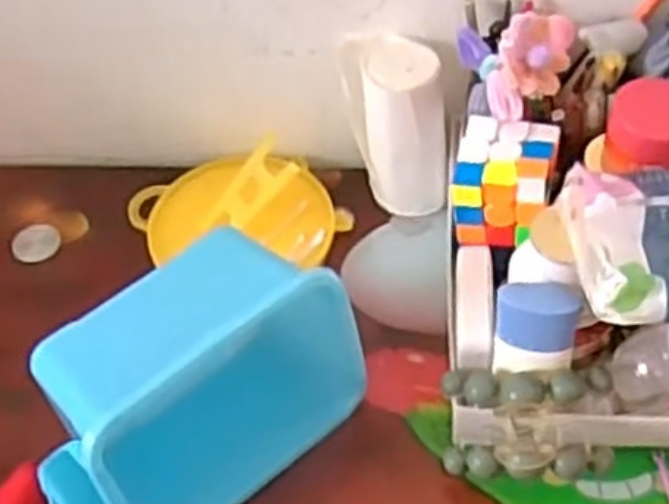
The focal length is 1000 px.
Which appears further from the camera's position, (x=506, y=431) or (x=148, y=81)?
(x=148, y=81)

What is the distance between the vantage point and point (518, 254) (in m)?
0.58

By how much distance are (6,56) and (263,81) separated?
7.10 inches

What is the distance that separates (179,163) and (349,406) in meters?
0.26

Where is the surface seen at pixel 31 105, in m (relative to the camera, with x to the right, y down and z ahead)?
(-0.222, -0.107, 0.761)

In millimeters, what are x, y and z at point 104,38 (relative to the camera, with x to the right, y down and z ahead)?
(-155, -144, 704)

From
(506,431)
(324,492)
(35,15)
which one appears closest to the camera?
(506,431)

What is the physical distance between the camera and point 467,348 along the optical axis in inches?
22.22

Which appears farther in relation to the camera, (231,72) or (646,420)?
(231,72)

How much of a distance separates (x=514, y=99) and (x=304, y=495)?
27.0 centimetres

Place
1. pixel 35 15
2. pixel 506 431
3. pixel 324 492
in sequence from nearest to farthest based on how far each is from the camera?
pixel 506 431, pixel 324 492, pixel 35 15

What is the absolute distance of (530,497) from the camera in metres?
0.58

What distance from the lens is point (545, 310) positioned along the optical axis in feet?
1.75

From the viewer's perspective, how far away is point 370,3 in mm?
653

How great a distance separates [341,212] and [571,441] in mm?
245

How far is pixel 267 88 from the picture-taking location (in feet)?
2.37

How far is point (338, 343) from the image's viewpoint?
1.930ft

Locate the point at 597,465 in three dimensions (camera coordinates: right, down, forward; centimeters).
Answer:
(15.0, 12.1, 55.6)

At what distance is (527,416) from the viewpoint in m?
0.54

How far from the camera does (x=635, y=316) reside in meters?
0.50

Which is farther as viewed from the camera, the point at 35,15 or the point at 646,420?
the point at 35,15

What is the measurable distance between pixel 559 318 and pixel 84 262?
0.37 m

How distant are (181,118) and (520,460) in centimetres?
36.9
